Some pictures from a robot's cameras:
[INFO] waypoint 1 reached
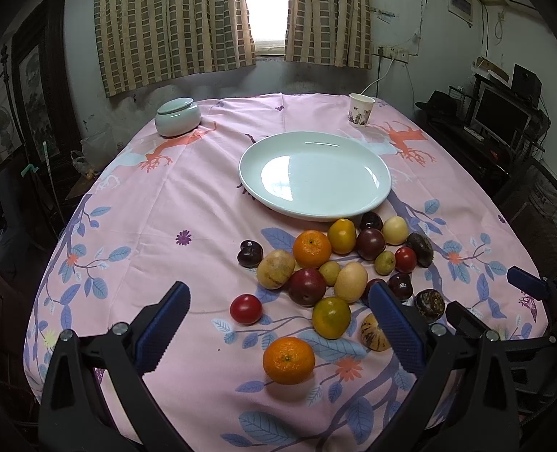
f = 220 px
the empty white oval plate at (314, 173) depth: 0.381 metres.
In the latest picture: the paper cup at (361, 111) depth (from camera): 0.496 metres.
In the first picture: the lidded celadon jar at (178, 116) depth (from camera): 0.497 metres.
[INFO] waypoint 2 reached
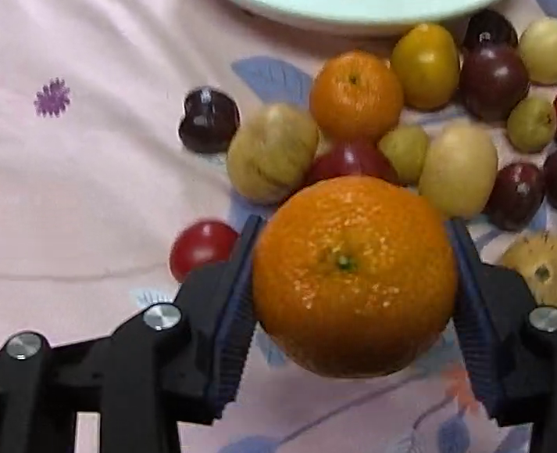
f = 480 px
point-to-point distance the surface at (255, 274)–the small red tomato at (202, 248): 0.091 metres.
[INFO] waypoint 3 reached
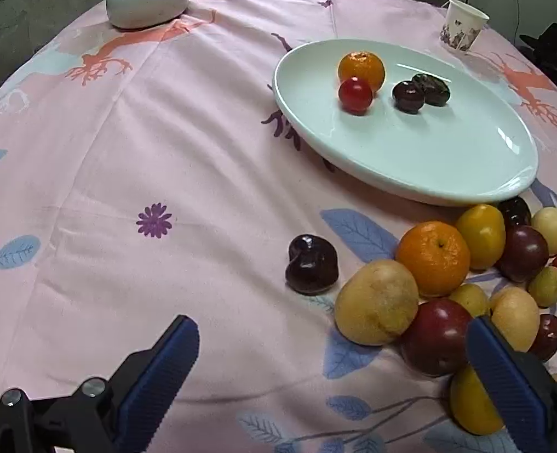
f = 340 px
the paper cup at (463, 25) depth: 0.398 metres.
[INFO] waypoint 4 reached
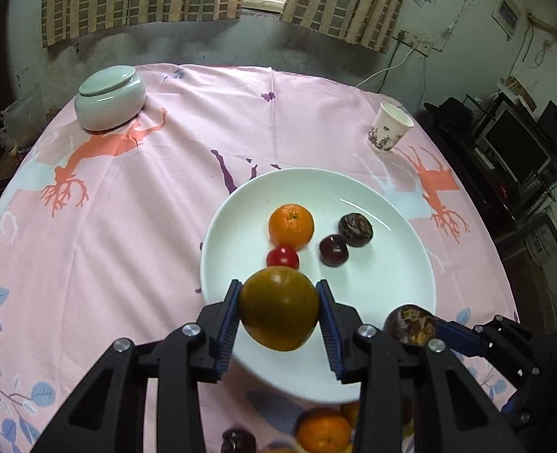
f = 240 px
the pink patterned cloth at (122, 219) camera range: 0.229 metres.
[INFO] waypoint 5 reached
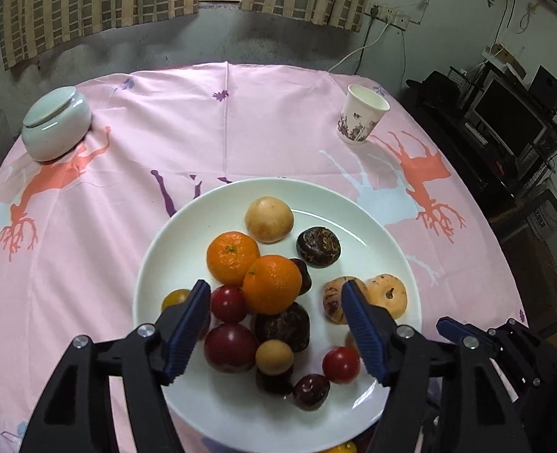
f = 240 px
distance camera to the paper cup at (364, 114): 0.315 metres.
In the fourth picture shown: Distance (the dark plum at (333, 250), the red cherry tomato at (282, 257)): 0.057 metres.
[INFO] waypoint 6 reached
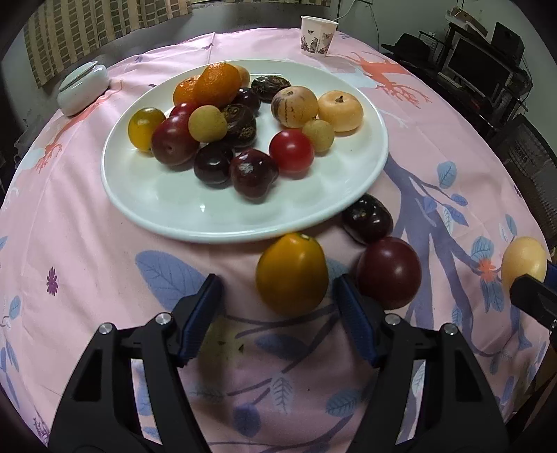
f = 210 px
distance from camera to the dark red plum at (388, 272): 0.095 metres.
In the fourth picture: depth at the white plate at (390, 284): 0.252 metres.
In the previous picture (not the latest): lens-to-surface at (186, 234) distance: 0.210 metres.
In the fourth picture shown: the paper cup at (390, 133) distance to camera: 0.367 metres.
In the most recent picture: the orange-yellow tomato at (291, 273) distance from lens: 0.092 metres.
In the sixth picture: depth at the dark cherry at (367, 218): 0.119 metres.
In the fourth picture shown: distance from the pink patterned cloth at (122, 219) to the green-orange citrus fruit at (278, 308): 0.224 metres.
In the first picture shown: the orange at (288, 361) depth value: 0.159 metres.
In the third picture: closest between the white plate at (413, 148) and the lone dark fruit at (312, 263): The lone dark fruit.
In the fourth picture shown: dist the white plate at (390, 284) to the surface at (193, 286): 0.216 metres.
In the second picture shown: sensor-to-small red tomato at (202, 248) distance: 0.189 metres.
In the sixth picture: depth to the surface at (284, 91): 0.163 metres.
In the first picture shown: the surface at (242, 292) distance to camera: 0.240 metres.
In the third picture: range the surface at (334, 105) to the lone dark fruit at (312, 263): 0.177 metres.
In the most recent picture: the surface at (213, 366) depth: 0.094 metres.
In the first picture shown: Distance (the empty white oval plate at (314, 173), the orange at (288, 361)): 0.308 metres.
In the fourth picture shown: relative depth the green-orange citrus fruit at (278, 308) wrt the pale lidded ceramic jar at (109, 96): -0.164 metres.
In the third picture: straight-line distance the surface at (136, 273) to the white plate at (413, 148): 0.232 metres.
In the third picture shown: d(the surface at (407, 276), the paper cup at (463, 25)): 0.474 metres.
